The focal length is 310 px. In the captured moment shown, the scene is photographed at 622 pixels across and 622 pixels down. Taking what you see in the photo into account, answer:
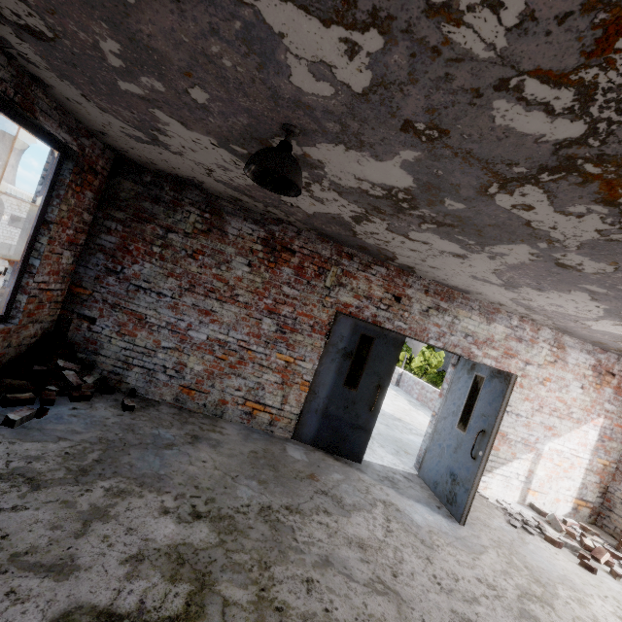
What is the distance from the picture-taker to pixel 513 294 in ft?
14.2

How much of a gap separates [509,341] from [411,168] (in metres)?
4.65

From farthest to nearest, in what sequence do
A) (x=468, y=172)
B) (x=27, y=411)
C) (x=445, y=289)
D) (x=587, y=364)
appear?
(x=587, y=364), (x=445, y=289), (x=27, y=411), (x=468, y=172)

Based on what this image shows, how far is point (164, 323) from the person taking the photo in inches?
183

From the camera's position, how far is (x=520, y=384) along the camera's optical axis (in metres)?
5.57

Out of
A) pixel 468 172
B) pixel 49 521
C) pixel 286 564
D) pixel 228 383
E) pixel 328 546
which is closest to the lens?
pixel 468 172

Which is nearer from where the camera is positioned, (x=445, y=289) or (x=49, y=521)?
(x=49, y=521)

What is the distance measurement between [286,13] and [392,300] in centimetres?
424

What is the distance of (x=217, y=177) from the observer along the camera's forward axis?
12.5 feet

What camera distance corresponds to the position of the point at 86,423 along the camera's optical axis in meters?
3.52

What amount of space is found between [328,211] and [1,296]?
4021 millimetres

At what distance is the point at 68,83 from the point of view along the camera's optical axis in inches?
106

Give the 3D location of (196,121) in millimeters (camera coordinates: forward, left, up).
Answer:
(2562, 941, 1558)

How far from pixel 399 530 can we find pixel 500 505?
2.84 m

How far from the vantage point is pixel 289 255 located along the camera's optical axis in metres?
4.86

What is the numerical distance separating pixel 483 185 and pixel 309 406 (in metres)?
3.98

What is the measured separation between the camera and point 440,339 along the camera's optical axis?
530 cm

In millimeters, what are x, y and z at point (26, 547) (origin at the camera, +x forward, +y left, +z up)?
(2006, 1833, -1526)

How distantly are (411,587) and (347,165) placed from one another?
146 inches

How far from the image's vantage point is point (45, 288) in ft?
13.1

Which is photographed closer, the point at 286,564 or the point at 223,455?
the point at 286,564

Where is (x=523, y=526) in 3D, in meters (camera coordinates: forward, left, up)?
(4.75, -3.25, -3.29)

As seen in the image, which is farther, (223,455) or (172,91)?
(223,455)
